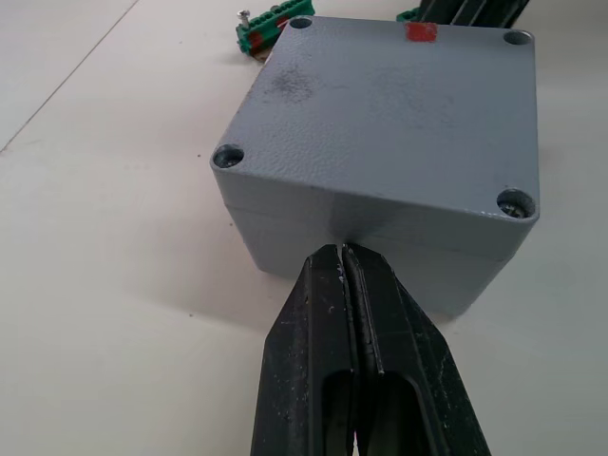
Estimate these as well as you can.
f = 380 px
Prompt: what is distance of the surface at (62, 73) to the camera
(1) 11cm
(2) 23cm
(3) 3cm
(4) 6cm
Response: 2

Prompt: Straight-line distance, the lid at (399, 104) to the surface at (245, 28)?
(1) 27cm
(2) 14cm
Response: 2

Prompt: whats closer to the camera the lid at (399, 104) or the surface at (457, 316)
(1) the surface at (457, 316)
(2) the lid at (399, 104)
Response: 2

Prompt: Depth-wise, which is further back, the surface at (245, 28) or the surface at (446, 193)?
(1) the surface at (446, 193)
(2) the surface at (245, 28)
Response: 2

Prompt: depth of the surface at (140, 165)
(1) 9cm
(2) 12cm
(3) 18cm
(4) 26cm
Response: 3

